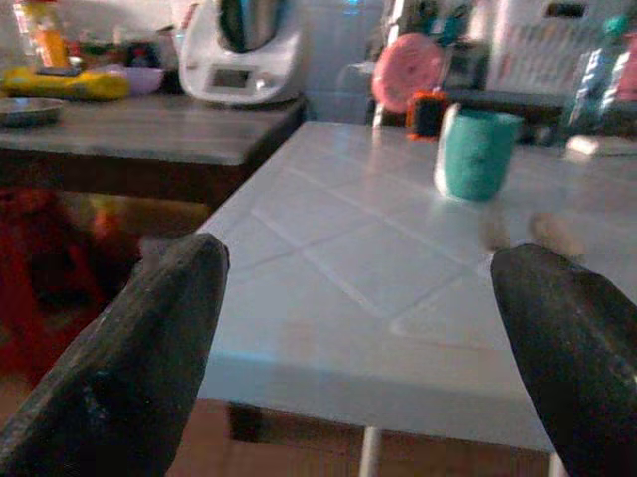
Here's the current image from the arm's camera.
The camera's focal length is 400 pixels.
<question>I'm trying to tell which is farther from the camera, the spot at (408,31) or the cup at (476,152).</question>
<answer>the spot at (408,31)</answer>
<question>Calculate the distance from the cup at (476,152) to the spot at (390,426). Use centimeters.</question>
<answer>30.8 cm</answer>
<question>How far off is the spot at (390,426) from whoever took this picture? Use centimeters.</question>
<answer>22.8 cm</answer>
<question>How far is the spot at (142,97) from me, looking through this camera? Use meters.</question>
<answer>1.042 m</answer>
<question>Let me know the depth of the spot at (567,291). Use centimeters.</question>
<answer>7.4 cm</answer>
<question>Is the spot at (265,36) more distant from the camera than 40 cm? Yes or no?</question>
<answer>yes</answer>
